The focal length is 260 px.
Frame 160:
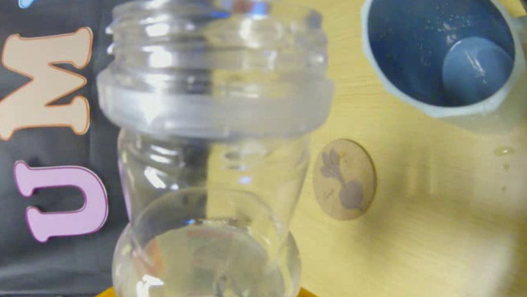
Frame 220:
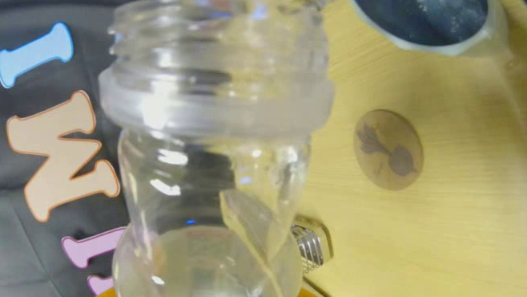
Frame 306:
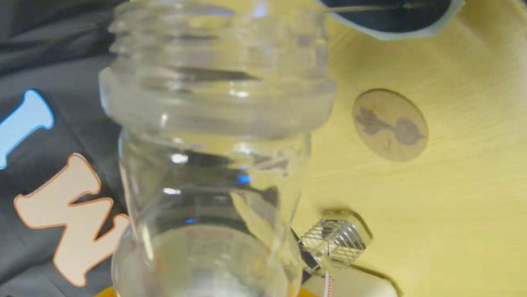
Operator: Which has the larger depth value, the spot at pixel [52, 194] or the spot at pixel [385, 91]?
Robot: spot at pixel [52, 194]
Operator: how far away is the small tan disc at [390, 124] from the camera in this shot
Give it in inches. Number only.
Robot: 10.0
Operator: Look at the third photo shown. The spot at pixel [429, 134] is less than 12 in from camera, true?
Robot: Yes
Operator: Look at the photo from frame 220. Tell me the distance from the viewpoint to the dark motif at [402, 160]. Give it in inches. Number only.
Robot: 9.3
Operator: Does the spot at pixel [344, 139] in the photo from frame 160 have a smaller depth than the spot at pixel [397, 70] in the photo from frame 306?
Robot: No
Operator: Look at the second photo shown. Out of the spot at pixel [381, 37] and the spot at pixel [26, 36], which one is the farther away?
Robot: spot at pixel [26, 36]
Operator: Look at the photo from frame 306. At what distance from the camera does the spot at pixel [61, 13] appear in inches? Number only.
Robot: 24.8
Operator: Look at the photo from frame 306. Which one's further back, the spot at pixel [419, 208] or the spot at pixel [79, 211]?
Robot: spot at pixel [79, 211]
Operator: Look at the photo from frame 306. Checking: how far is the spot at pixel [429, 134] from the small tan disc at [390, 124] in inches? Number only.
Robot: 1.8
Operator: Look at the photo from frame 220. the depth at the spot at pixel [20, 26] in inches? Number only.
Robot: 20.5
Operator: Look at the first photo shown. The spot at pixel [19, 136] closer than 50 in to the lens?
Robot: Yes
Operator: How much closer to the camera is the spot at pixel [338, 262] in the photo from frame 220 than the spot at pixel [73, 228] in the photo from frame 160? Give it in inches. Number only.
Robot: 9.2
